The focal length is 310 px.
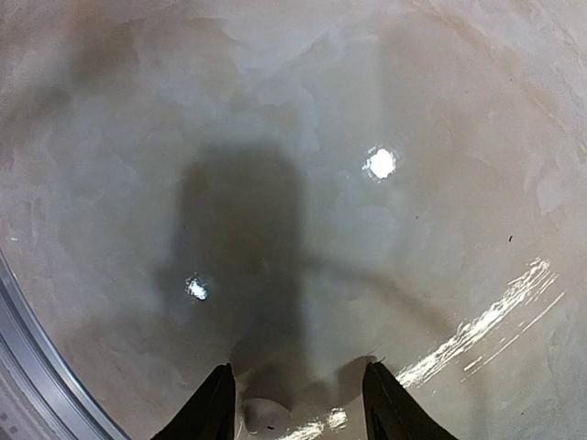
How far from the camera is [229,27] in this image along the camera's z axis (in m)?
0.09

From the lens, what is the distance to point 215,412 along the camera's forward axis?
7.0 cm

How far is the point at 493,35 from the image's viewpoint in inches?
3.19

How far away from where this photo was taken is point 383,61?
85mm

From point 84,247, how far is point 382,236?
0.340 ft

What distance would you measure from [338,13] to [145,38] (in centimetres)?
6.7

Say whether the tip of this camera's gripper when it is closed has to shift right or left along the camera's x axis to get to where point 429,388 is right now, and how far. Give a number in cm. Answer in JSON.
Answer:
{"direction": "right", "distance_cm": 4.7}

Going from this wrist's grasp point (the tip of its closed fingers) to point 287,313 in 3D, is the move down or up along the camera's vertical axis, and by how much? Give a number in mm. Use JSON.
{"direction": "up", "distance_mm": 23}

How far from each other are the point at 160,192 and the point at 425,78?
0.09 meters

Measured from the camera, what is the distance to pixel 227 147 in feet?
0.30

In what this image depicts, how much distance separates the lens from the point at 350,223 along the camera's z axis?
90mm

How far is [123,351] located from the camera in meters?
0.10

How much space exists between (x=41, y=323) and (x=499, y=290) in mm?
184

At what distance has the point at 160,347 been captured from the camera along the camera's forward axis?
0.322 ft

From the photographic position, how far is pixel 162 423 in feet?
0.34

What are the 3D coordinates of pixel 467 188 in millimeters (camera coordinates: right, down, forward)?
(54, -9, 87)

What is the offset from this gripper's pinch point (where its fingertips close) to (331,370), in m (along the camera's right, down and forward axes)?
(0.011, -0.002, 0.002)

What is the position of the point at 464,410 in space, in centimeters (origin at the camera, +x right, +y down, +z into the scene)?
(6.6, 7.5, 9.4)

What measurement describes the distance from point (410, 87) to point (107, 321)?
0.434 ft

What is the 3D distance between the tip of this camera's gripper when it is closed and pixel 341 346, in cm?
1.8

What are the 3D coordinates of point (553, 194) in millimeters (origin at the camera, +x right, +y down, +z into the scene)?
(92, -9, 85)
